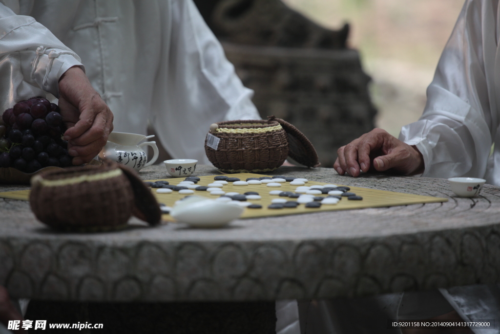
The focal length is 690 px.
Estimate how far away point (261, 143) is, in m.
1.058
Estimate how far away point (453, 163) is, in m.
1.219
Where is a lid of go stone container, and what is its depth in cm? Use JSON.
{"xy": [142, 199], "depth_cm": 75.7}
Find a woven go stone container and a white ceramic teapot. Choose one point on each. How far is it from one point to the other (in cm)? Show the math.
Woven go stone container: pixel (257, 145), depth ≈ 105.8 cm
White ceramic teapot: pixel (129, 149), depth ≈ 107.3 cm
Difference across the image ≈ 19.8 cm
Depth difference = 107.3 − 105.8 = 1.5 cm
Straight-line distance = √(difference across the image² + depth difference²) = √(19.8² + 1.5²) = 19.9 cm
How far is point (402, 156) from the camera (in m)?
1.094
